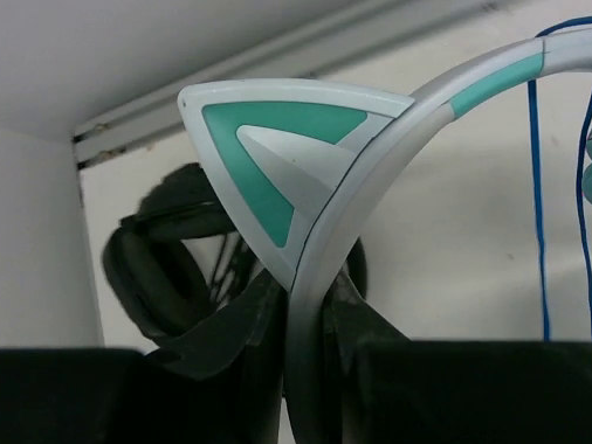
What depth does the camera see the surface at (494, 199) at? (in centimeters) Roughly 29.9 centimeters
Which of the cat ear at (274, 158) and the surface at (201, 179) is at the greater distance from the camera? The surface at (201, 179)
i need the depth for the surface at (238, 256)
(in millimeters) Roughly 373 millimeters
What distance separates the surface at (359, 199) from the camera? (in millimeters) Roughly 107 millimeters
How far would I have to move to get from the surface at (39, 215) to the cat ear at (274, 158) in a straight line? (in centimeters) Roughly 49.5 centimeters
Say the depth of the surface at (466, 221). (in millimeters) Roughly 307 millimeters
